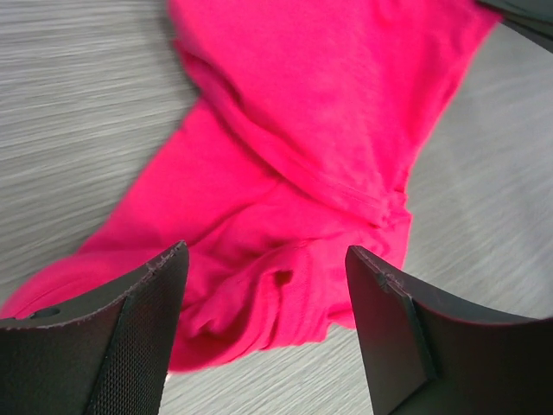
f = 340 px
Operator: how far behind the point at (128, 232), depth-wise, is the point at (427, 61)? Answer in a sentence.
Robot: The depth of the point at (427, 61) exceeds that of the point at (128, 232) by 4.6 cm.
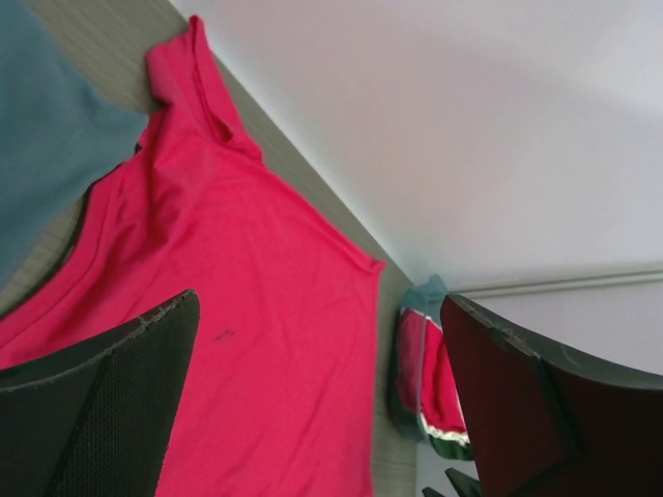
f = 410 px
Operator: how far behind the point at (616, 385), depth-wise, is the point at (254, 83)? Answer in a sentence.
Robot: The depth of the point at (254, 83) exceeds that of the point at (616, 385) by 49.5 cm.
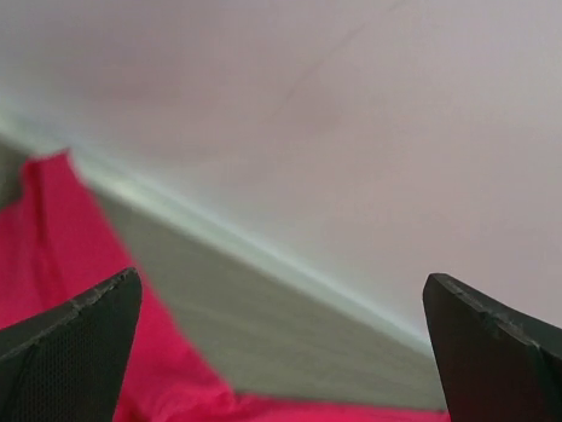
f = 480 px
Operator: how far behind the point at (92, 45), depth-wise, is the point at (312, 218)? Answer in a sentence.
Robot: The depth of the point at (312, 218) exceeds that of the point at (92, 45) by 10.1 cm.
